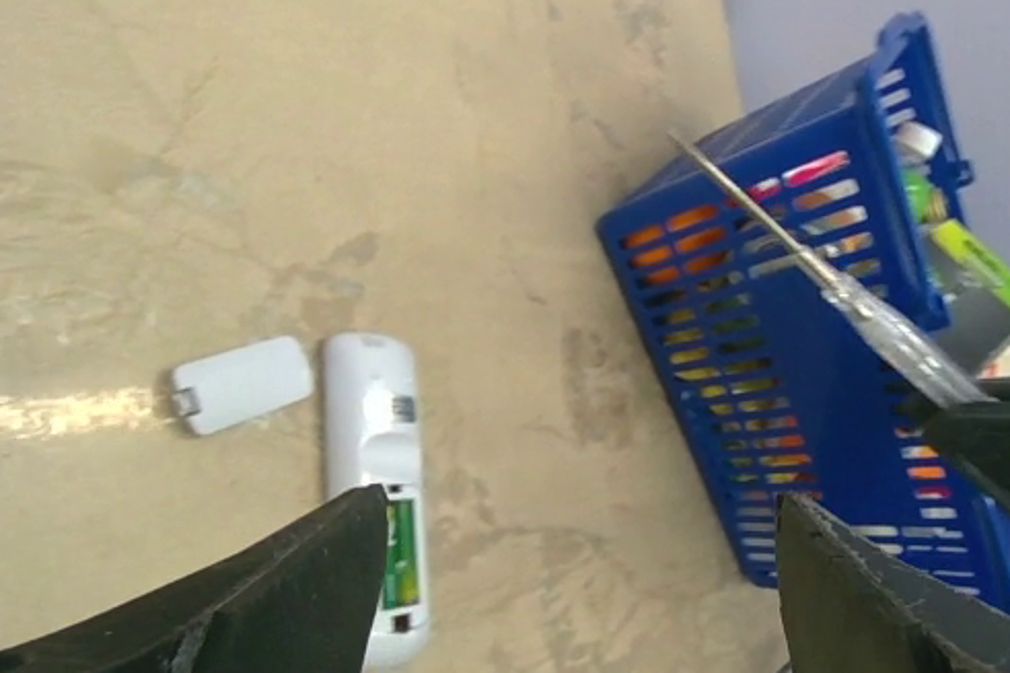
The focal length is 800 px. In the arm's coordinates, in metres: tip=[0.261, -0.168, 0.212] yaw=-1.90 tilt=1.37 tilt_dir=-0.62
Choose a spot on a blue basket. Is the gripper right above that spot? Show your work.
Blue basket: pixel (784, 404)
Spot straight below the gripper: (78, 583)
Gap right in the image: about 0.376 m
Gap up in the image: about 0.152 m
Image right, in the arm's axes = (cos(yaw), sin(yaw)) = (cos(-1.90), sin(-1.90)) = (-0.323, -0.946)
Image up, in the arm's axes = (-sin(yaw), cos(yaw)) = (0.946, -0.323)
Move = gap right * image right + gap up * image up = 0.376 * (-0.323, -0.946) + 0.152 * (0.946, -0.323) = (0.022, -0.405) m
Goal = tip + move = (0.261, -0.168) + (0.022, -0.405) = (0.283, -0.573) m
Distance to move = sqrt(0.022^2 + (-0.405)^2) = 0.406 m
Lined up (within 0.02 m)? 0.406 >= 0.02, so no
